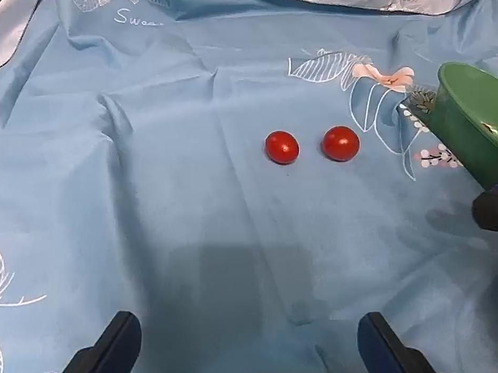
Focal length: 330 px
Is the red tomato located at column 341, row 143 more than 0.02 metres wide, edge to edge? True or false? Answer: True
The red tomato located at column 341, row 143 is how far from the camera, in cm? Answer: About 26.1 centimetres
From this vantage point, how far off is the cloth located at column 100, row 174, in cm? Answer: About 20.7 centimetres
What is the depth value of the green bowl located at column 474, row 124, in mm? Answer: About 214 millimetres
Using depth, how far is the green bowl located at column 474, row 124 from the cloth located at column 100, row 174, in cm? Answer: About 29.5 centimetres
